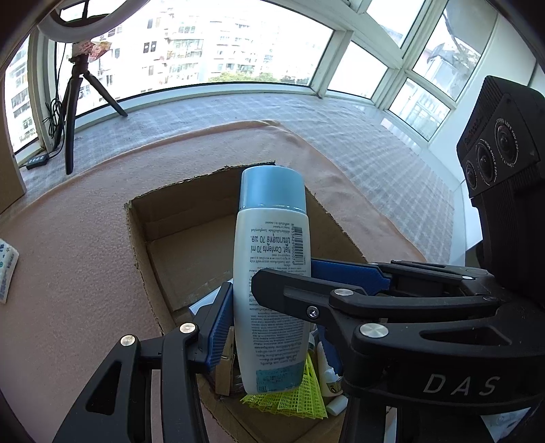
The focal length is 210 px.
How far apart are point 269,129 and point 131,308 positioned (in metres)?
0.392

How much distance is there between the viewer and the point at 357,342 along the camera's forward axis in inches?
1.69

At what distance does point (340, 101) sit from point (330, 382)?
3.376ft

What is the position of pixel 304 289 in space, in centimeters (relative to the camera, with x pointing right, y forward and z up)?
(1.3, 8.4, -2.4)

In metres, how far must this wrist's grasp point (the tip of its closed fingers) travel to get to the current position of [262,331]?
0.036

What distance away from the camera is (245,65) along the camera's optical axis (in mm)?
473

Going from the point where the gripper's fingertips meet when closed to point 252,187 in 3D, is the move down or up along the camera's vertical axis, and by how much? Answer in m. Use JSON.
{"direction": "up", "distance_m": 0.061}

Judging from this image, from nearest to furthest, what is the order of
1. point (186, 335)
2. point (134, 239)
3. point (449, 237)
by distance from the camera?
point (186, 335) < point (134, 239) < point (449, 237)

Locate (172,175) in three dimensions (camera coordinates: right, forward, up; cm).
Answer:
(-13.8, 25.6, 7.7)

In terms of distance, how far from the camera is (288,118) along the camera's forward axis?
476 mm

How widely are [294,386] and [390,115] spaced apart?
1.563 metres

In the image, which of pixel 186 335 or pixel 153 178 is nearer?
pixel 186 335

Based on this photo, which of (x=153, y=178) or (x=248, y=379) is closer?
(x=248, y=379)

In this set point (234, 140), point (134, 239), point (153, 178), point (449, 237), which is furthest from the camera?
point (449, 237)

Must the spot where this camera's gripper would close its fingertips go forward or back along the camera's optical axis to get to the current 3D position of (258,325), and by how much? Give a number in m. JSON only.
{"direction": "back", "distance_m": 0.032}

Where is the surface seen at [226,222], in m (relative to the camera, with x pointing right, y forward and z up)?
(-0.053, 0.233, 0.011)

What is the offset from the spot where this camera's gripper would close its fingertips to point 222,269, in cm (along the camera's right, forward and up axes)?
(-5.0, 7.0, -0.2)

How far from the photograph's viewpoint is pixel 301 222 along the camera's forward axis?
4.85 inches

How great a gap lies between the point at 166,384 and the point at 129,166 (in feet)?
0.994

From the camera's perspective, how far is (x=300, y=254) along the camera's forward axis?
11.8cm

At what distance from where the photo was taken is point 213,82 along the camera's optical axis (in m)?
0.462

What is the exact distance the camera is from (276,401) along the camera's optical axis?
0.367 ft

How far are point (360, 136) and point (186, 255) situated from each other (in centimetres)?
61.0

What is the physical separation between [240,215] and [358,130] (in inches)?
26.02

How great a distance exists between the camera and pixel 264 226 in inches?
4.45

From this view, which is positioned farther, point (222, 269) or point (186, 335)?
point (222, 269)

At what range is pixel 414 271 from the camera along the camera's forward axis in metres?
0.096
